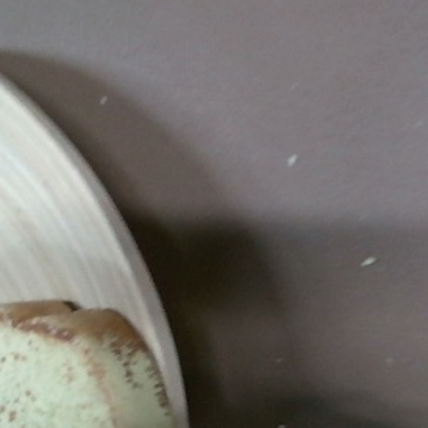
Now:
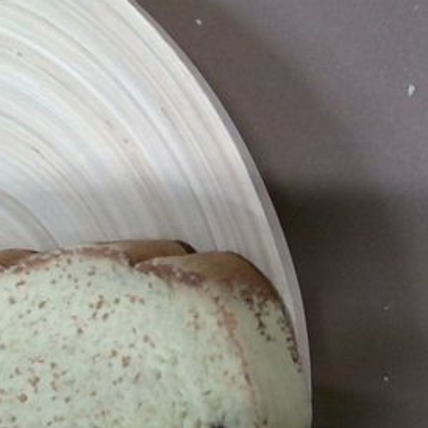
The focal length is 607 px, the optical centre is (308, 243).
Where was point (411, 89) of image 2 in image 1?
[292, 160]
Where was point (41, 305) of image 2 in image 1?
out of view
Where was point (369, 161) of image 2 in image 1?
[255, 223]
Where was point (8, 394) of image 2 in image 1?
out of view
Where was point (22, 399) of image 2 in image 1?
out of view
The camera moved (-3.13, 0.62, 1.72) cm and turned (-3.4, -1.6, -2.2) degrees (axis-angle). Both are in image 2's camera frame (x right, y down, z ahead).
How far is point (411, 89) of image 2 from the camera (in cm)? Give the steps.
In image 1: (292, 160)
Lens distortion: small
Without the rotation = (292, 160) rotated by (3.4, 1.6, 2.2) degrees = (313, 123)
Disparity in x = 313 - 411 = -98 px
Pixels from centre = 313 - 308 = 5 px
Depth = (focal length × move right - pixels from centre × move ahead) / disparity = (607 × (-3.13) - 5 × 1.72) / (-98) = (-1899.91 - 8.6) / (-98) = -1908.51 / (-98) = 19.5 cm
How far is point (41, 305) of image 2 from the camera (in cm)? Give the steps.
In image 1: out of view, so can't triangulate
Estimated depth ≈ 16.8 cm
